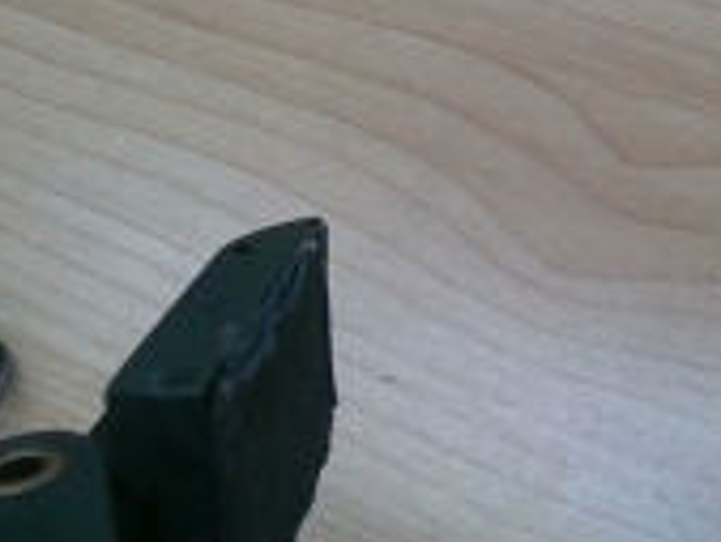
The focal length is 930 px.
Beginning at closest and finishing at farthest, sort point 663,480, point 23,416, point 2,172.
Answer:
point 663,480 < point 23,416 < point 2,172

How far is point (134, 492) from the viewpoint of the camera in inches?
2.86

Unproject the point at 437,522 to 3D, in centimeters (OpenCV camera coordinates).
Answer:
(1.2, 3.7, 14.0)

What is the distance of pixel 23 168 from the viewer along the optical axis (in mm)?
190

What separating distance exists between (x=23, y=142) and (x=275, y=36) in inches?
2.09

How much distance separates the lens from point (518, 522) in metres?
0.14

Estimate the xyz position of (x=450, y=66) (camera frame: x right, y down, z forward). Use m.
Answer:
(0.018, -0.040, 0.180)

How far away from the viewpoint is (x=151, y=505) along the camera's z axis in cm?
7.3

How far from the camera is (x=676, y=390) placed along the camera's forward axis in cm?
14.0

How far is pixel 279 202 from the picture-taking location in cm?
17.3

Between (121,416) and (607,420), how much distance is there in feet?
0.29

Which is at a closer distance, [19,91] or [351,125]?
[351,125]

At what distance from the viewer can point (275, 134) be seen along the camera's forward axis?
181 mm

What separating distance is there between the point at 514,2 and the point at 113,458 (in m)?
0.14

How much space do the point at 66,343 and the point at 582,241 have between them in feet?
0.29

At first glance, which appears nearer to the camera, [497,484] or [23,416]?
[497,484]

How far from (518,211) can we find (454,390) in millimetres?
34

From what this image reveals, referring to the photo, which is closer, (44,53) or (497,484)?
(497,484)

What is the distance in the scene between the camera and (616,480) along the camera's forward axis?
13.6cm

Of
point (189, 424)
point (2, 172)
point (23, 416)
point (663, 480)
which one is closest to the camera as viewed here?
point (189, 424)

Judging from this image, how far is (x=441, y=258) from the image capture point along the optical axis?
160 millimetres

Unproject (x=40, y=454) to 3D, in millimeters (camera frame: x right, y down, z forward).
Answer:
(-23, 13, 73)

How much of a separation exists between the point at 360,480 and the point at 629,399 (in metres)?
0.04
